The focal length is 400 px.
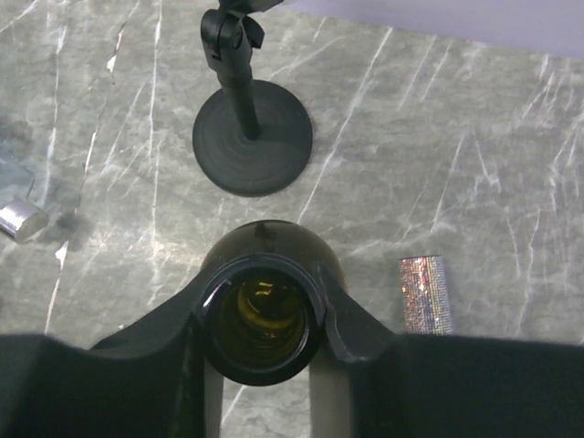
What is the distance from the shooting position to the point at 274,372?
0.098 m

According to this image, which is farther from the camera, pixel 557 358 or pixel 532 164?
pixel 532 164

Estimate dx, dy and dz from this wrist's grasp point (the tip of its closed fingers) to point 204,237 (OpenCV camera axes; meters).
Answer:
(-0.075, 0.000, 0.227)

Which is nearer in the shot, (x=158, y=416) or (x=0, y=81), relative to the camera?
(x=158, y=416)

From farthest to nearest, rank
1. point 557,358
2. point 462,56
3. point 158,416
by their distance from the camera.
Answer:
point 462,56
point 158,416
point 557,358

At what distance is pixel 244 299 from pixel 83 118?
36.5 centimetres

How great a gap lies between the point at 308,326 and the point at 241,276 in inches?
0.84

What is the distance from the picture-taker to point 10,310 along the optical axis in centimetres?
36.4

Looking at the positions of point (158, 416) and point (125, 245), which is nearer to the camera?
point (158, 416)

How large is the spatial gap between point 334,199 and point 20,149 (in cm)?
31.5

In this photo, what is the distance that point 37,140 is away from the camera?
38.7 centimetres

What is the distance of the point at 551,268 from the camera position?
0.377 meters

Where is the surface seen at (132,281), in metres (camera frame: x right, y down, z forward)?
(-0.150, 0.059, 0.370)

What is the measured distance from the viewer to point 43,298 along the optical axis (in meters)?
0.366

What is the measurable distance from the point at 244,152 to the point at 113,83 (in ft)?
0.518

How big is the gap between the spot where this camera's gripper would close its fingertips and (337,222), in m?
0.237

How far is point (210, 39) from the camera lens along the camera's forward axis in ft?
0.678

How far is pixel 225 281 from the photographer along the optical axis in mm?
101

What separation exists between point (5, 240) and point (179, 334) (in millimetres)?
389

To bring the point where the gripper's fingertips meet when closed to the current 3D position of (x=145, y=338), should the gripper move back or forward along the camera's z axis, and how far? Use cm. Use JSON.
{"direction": "back", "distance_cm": 7.4}

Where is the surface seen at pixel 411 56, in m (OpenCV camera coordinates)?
(0.121, -0.166, 0.404)

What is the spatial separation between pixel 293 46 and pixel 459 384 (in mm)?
418

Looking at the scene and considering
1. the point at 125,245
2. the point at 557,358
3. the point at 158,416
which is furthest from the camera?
the point at 125,245

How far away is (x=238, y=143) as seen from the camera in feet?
1.217

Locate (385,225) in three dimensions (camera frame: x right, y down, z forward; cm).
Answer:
(8.9, 0.6, 38.0)

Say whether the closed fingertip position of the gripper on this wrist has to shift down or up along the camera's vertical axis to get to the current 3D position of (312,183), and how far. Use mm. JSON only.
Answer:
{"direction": "up", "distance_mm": 52}

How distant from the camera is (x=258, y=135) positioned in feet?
1.206
